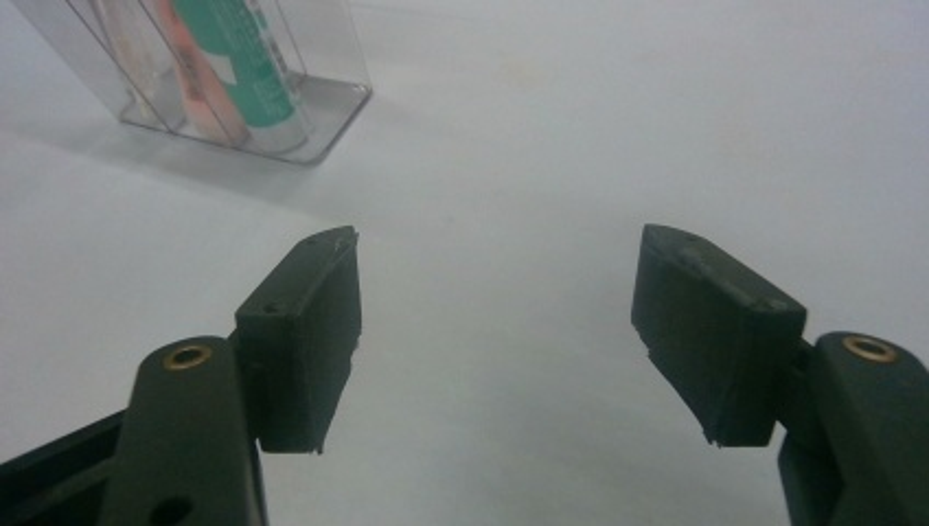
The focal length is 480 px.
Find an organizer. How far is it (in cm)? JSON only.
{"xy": [233, 73], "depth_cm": 17.5}
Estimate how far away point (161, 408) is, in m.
0.06
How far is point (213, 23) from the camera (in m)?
0.16
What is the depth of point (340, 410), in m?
0.15
